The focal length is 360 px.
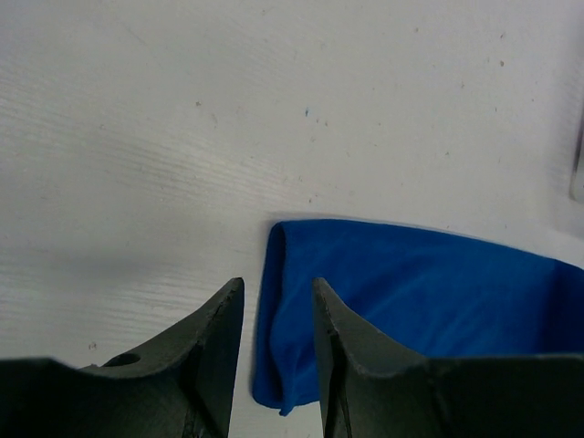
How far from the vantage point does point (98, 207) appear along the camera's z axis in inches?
7.67

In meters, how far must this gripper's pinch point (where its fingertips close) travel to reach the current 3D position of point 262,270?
0.10

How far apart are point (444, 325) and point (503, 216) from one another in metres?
0.14

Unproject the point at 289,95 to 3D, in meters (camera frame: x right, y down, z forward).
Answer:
(-0.006, -0.088, 0.247)

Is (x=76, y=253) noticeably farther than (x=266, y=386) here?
No

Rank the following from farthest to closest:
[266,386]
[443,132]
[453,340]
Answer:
[453,340] → [443,132] → [266,386]

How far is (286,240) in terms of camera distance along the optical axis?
249 millimetres

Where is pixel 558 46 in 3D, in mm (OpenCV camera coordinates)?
(308, -208, 416)

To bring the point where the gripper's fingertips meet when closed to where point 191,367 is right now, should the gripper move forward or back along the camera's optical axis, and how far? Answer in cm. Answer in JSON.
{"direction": "back", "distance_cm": 8.1}

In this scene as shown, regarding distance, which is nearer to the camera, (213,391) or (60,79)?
(213,391)

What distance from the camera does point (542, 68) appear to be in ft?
1.32

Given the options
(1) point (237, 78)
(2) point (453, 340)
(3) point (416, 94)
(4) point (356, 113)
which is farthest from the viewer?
(2) point (453, 340)

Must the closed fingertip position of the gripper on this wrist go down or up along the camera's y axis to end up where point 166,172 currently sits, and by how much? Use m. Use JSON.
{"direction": "up", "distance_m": 0.054}

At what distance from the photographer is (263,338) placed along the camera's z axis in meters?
0.25

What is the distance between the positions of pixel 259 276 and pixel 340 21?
196mm

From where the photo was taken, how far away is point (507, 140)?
0.39 m

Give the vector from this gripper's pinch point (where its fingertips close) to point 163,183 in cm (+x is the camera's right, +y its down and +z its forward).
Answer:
(-7.2, -4.7, 6.3)

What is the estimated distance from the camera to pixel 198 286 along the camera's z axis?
0.748ft

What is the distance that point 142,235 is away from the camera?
0.21m

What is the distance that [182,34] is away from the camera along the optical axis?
0.681 feet

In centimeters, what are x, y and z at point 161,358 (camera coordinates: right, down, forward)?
(-2.7, 2.7, 7.0)

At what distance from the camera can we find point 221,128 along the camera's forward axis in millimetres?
225

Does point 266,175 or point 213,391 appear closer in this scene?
point 213,391

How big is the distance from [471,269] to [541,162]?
17.3 cm

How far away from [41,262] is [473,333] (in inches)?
15.49

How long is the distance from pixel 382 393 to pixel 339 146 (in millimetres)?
241

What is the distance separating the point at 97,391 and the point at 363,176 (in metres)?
0.26
